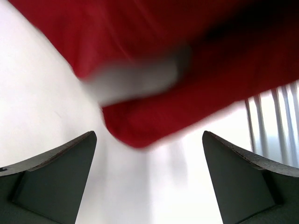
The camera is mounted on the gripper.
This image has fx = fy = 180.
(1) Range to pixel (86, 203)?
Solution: ~22.3 cm
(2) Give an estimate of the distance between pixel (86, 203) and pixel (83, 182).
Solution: ~12.1 cm
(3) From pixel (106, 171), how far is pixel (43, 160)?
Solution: ~14.8 cm
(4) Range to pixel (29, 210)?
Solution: ~7.1 cm
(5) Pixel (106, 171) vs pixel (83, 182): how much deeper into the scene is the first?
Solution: ~10.4 cm
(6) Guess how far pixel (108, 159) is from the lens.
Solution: ~22.9 cm
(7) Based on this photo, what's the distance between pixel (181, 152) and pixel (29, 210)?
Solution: ~19.2 cm
